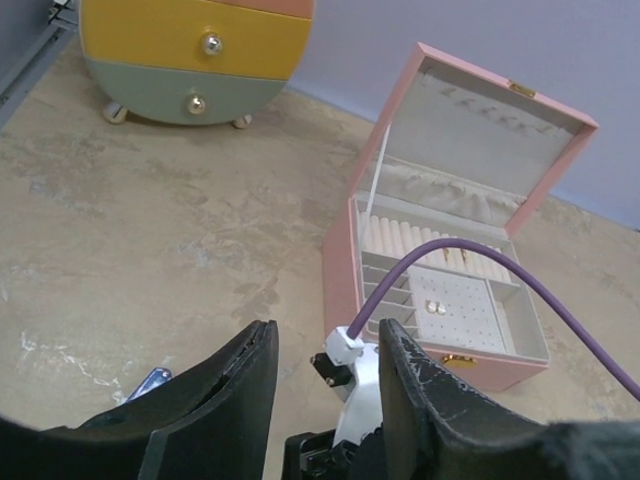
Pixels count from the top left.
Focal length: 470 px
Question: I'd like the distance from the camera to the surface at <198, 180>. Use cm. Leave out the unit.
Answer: 55.6

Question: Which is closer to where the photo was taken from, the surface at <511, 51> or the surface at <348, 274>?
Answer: surface at <348, 274>

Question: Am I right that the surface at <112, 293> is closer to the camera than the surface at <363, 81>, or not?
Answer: Yes

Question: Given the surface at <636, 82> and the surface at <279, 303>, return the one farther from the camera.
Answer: surface at <636, 82>

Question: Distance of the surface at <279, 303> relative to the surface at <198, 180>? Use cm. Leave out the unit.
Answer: 17.6

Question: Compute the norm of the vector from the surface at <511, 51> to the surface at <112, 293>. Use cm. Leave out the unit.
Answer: 63.4

